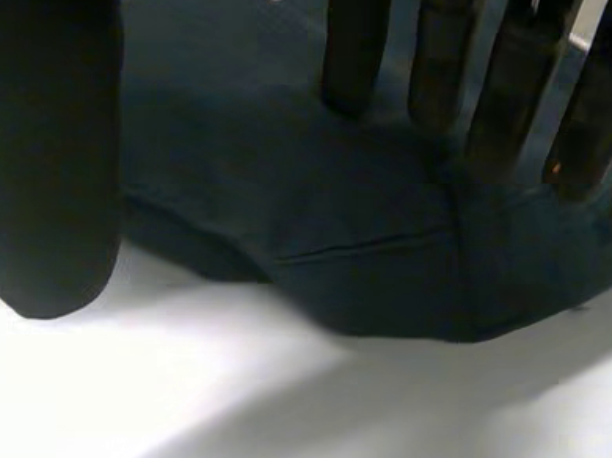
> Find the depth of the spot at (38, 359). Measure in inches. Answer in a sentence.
The range from the camera to the spot at (38, 359) is 8in.
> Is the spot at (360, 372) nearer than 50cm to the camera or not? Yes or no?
yes
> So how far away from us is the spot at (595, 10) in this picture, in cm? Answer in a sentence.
The range from the camera to the spot at (595, 10) is 68cm.
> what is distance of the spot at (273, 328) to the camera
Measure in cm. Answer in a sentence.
From where the picture was taken, the spot at (273, 328) is about 23cm away.
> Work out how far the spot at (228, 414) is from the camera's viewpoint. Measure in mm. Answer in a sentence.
The distance from the camera to the spot at (228, 414) is 194mm.
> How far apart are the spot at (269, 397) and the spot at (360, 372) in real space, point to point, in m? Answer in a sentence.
A string stretched from the spot at (269, 397) to the spot at (360, 372) would measure 0.03m.
